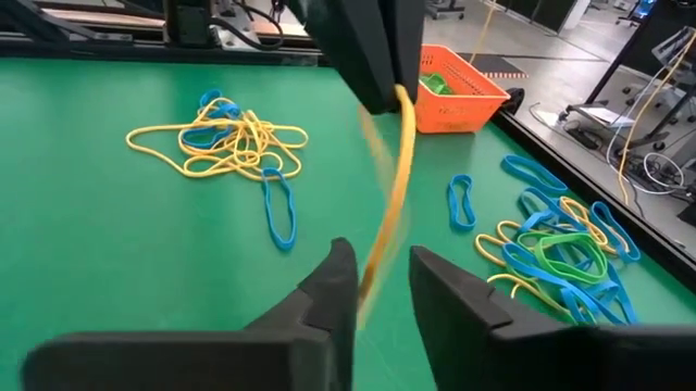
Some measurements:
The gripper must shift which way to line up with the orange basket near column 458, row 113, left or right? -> My answer: right.
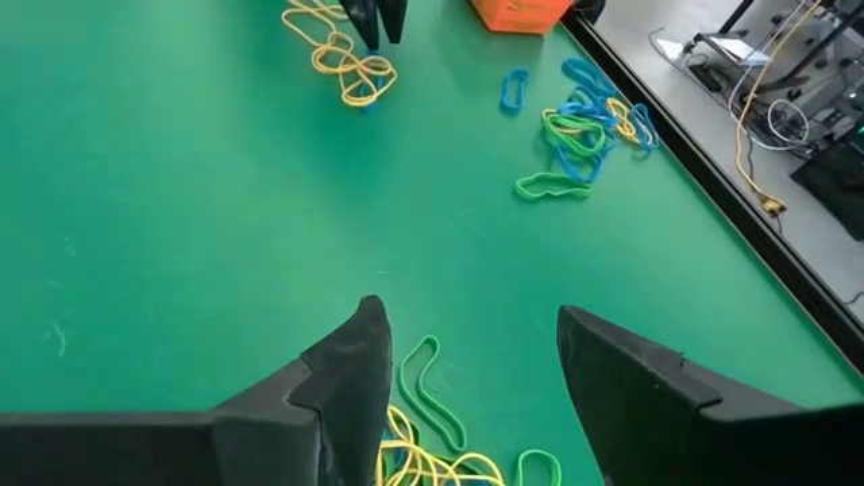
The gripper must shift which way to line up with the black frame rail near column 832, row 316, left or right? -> My answer: right.
